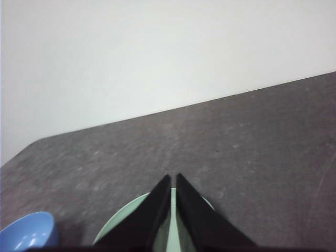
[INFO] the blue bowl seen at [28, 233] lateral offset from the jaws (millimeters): left: 265
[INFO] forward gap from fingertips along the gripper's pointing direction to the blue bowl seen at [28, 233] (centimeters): 23
